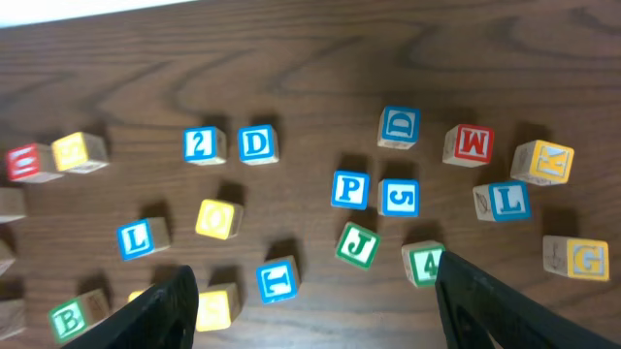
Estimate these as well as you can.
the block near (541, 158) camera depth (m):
0.259
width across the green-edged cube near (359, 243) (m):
0.031
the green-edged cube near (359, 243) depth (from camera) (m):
0.264
